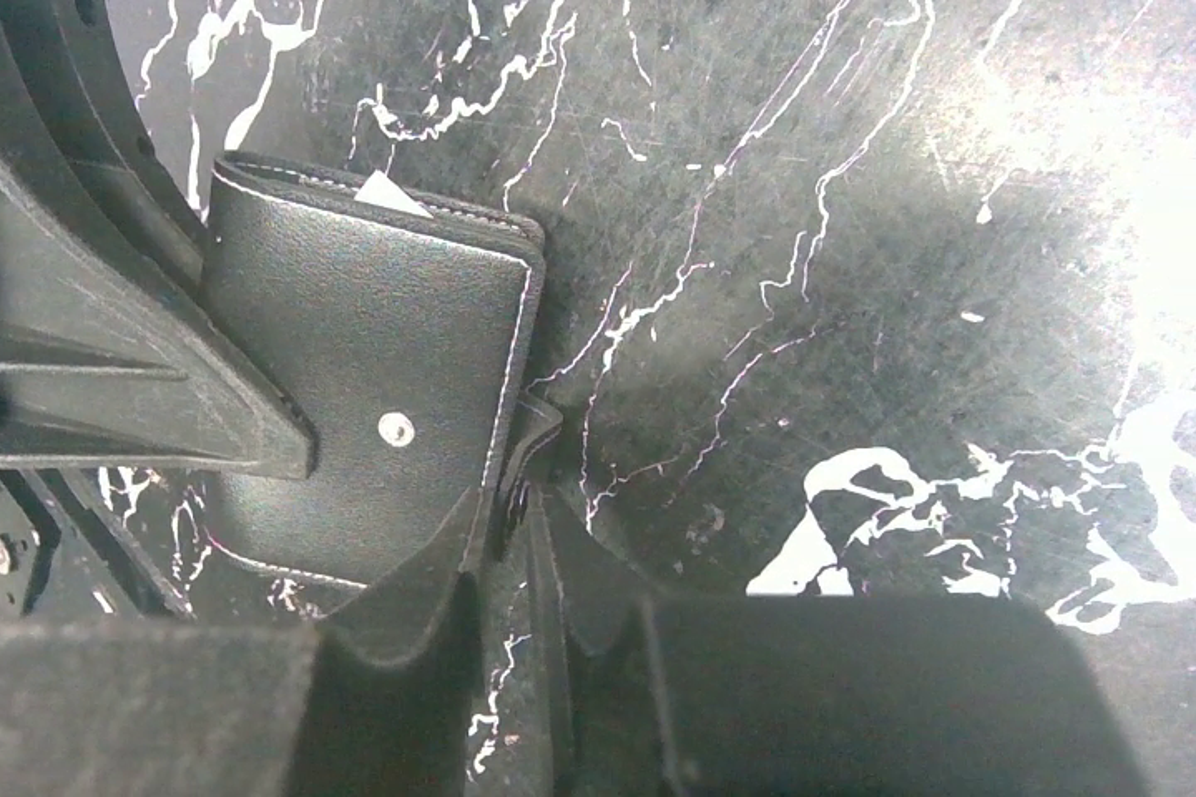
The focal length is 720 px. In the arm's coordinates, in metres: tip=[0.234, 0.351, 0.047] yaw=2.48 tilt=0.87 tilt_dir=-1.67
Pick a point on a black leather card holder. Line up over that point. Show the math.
Black leather card holder: pixel (374, 299)
Spot straight below the gripper: (578, 465)
Error right in the image ≈ -0.028 m
Error up in the image ≈ 0.041 m
Image right, in the arm's axes = (cos(yaw), sin(yaw)) = (cos(2.48), sin(2.48)) = (-0.789, 0.614)
Image up, in the arm's axes = (-sin(yaw), cos(yaw)) = (-0.614, -0.789)
Move = error right × image right + error up × image up = -0.028 × (-0.789, 0.614) + 0.041 × (-0.614, -0.789) = (-0.003, -0.050) m
Target = tip + move = (0.234, 0.351) + (-0.003, -0.050) = (0.231, 0.301) m
Length of the move = √((-0.003)² + (-0.050)²) = 0.050 m
Lined up already (within 0.02 m)? 0.050 ≥ 0.02, so no
